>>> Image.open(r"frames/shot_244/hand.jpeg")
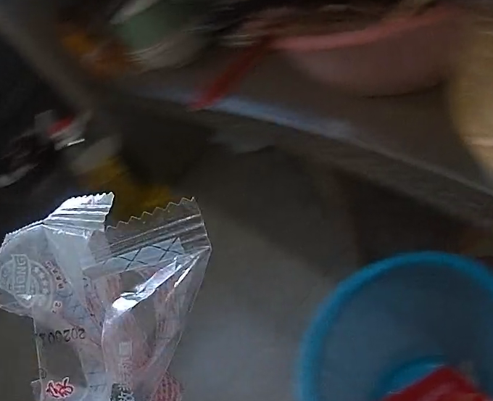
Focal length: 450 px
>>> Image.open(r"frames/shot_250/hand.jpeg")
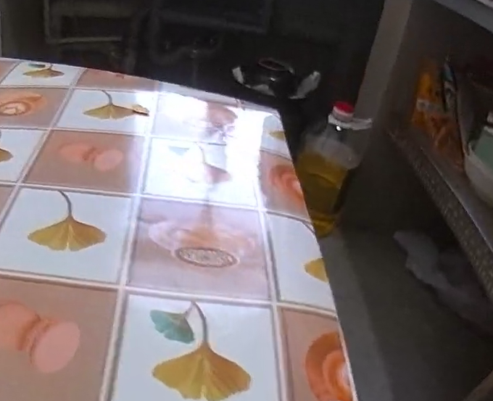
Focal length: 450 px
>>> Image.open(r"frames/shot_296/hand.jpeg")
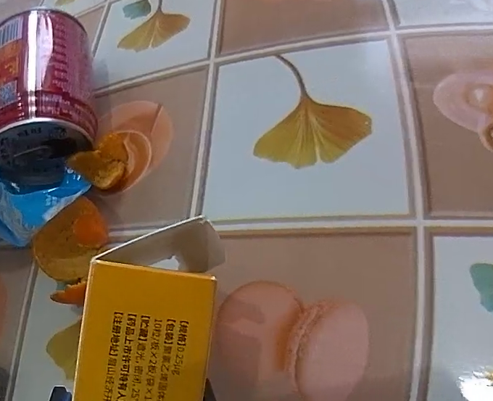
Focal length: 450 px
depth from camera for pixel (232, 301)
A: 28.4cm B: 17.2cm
B
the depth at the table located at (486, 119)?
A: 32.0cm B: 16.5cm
B
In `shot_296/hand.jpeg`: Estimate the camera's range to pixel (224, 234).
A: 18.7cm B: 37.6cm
A
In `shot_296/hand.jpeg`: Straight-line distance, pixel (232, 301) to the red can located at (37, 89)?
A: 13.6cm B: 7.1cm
A
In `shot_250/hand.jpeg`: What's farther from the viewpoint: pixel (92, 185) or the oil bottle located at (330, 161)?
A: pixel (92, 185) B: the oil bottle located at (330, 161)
B
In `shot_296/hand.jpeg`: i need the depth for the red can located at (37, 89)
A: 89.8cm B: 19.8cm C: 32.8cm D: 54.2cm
B
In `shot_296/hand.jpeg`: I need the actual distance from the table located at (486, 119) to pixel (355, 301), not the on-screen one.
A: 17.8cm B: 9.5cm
B
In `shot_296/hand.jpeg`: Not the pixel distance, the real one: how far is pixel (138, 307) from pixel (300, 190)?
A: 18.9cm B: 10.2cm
B
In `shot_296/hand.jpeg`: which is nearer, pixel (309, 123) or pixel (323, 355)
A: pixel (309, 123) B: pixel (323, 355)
B
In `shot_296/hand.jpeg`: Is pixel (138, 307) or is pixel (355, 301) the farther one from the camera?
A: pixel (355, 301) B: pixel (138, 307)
A
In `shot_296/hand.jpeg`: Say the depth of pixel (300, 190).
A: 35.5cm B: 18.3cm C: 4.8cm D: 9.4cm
B
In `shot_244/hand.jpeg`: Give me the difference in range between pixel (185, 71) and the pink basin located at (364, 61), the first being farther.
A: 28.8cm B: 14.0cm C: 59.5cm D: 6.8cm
A
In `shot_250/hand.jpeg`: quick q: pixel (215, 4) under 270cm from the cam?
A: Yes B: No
A
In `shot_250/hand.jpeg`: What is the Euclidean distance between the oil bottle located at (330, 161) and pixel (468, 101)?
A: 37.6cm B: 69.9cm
A
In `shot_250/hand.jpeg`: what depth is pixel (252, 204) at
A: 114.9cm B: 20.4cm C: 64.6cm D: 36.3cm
D
